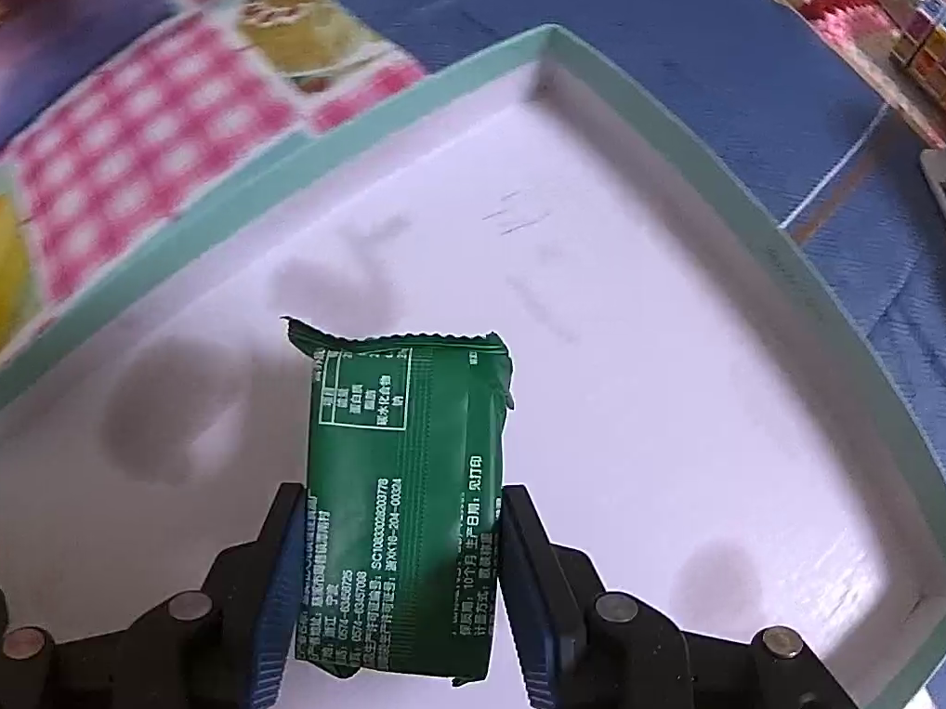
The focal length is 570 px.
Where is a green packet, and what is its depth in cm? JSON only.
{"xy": [409, 413], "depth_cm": 11.6}
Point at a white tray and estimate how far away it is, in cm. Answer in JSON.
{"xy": [702, 429], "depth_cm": 14.5}
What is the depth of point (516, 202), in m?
0.178
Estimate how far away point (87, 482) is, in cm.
17.2
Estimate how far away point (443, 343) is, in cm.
12.0
